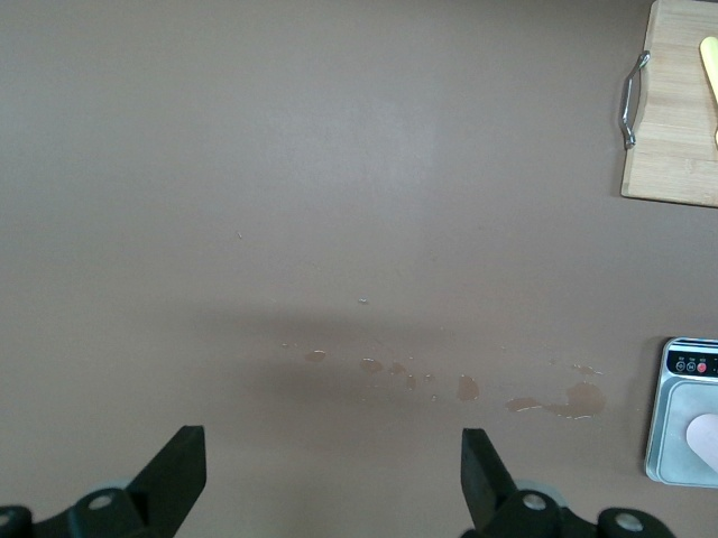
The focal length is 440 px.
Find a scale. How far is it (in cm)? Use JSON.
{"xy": [681, 454], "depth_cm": 56.9}
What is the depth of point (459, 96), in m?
0.54
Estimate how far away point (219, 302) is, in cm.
56.4
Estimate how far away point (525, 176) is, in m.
0.56
